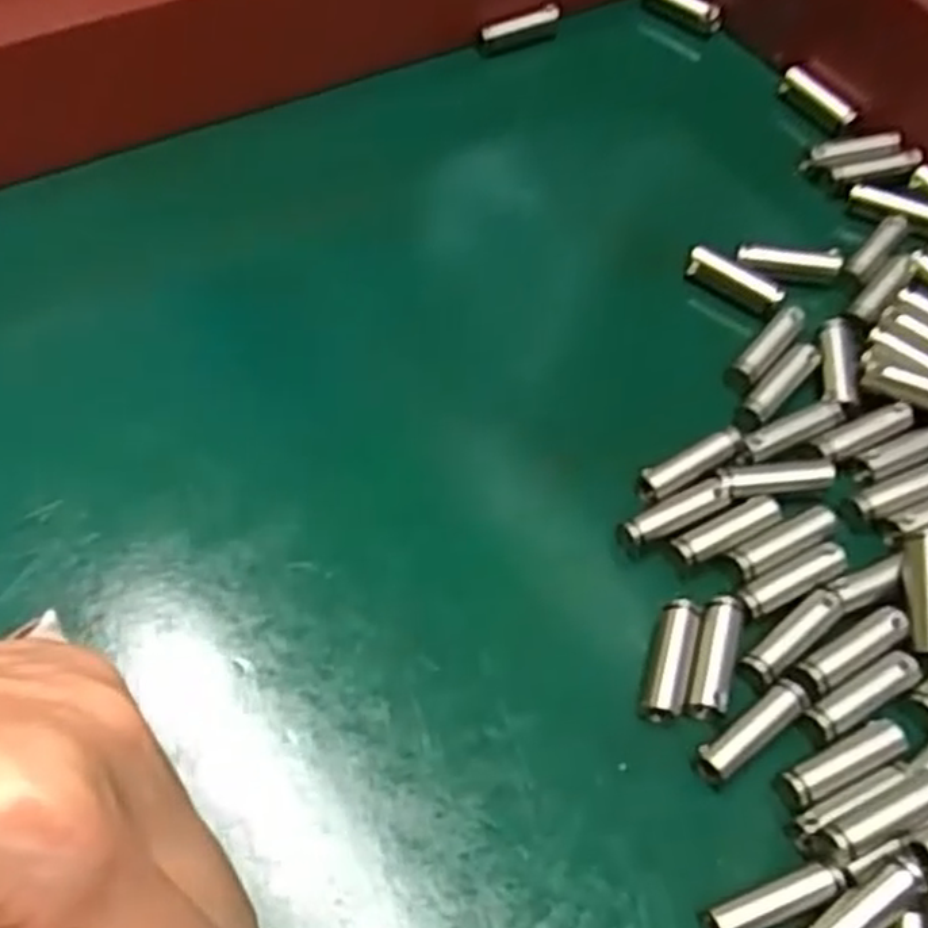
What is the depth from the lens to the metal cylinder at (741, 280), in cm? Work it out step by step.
Edge pixels: (687, 258), (780, 306)
Real span across the line of sight ≈ 2.6 cm
Apparent span = sqrt((780 - 687)^2 + (306 - 258)^2) = 105 px
Focal length ≈ 1010 px
Depth = focal length * real span / apparent span = 1010 * 2.6 / 105 = 25.0 cm
